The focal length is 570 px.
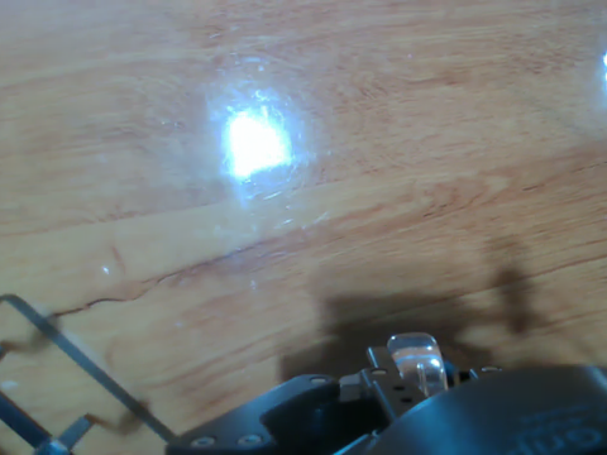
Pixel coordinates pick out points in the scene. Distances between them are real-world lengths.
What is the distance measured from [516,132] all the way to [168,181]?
246 mm

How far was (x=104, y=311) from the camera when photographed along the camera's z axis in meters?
0.40

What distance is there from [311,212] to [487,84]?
15.3 cm

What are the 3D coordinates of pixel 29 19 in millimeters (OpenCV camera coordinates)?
(-184, -140, 391)

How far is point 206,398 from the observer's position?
1.311ft

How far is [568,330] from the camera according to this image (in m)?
0.41

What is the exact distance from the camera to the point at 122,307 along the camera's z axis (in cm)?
39.7

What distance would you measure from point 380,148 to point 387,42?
7.4cm

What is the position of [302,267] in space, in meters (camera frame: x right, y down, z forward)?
(0.000, 0.028, 0.400)

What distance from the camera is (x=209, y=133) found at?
1.301 feet

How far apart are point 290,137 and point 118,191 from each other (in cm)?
12.4

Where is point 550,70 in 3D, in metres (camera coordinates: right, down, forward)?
(0.174, -0.111, 0.401)

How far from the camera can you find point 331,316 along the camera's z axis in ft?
1.32

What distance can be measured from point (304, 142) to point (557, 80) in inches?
7.25

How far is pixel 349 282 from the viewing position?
0.40 meters

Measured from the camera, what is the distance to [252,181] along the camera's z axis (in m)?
0.40

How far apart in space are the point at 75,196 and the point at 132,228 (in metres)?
0.04

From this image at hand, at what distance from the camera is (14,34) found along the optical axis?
0.39 meters
